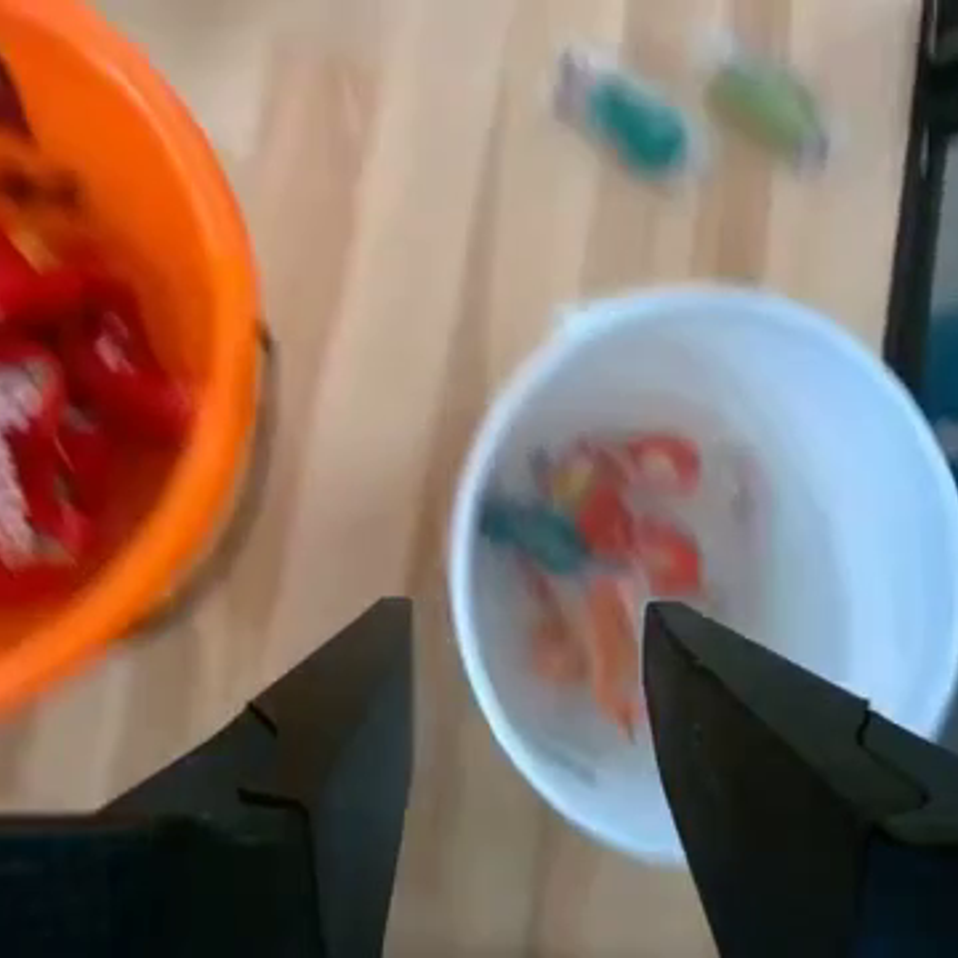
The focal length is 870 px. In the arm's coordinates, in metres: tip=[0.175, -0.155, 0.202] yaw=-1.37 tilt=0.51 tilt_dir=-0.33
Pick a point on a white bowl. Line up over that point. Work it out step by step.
White bowl: at (714, 562)
Where the gripper would land: (327, 591)
Offset right in the image: about 0.127 m
Offset up in the image: about 0.009 m
Image right, in the arm's axes = (cos(yaw), sin(yaw)) = (cos(-1.37), sin(-1.37)) = (0.199, -0.980)
Image up, in the arm's axes = (-sin(yaw), cos(yaw)) = (0.980, 0.199)
Move = offset right * image right + offset up * image up = 0.127 * (0.199, -0.980) + 0.009 * (0.980, 0.199) = (0.034, -0.123) m
New position = tip + move = (0.175, -0.155) + (0.034, -0.123) = (0.209, -0.278) m
Length of the move = sqrt(0.034^2 + (-0.123)^2) = 0.128 m
Lined up already (within 0.02 m)? 0.128 >= 0.02, so no
